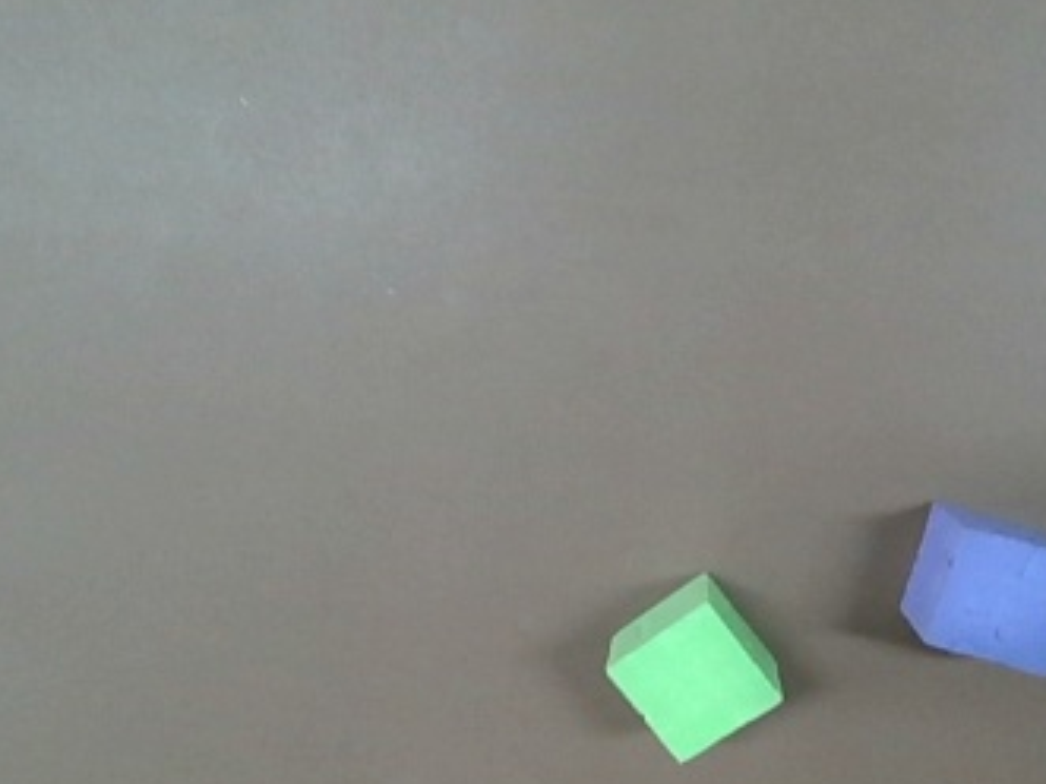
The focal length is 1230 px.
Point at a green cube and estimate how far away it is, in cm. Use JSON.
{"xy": [693, 665], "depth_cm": 57.4}
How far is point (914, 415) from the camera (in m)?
0.61
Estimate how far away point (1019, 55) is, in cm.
58.3
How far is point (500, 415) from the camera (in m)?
0.62
